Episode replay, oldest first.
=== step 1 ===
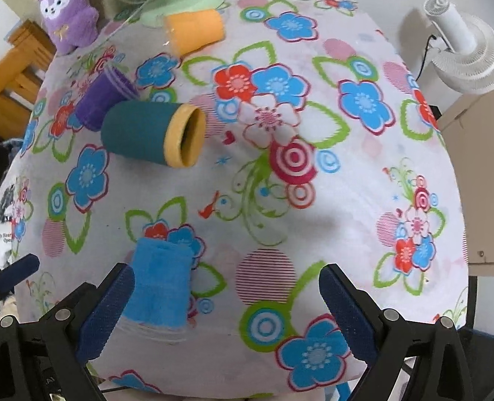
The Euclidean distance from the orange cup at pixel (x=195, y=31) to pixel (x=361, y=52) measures 245 millimeters.
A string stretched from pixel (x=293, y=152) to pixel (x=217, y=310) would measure 181 millimeters.
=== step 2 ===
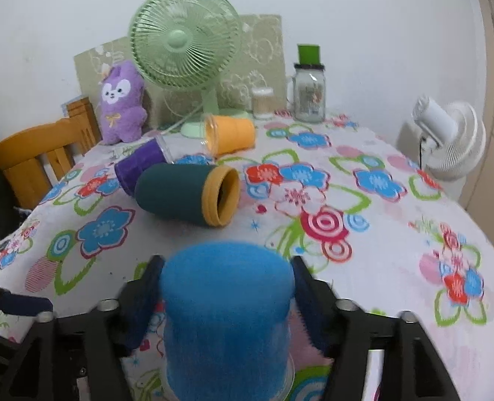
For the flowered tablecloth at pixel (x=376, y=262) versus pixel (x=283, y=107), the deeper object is pixel (x=283, y=107).
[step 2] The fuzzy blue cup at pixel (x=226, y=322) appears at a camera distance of 78 millimeters.
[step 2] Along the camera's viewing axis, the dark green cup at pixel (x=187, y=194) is 214 millimeters out.
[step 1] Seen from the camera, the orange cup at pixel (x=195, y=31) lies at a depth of 235 millimeters.
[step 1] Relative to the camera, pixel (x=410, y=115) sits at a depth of 239 millimeters.
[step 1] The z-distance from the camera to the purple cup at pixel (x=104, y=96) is 209 millimeters.
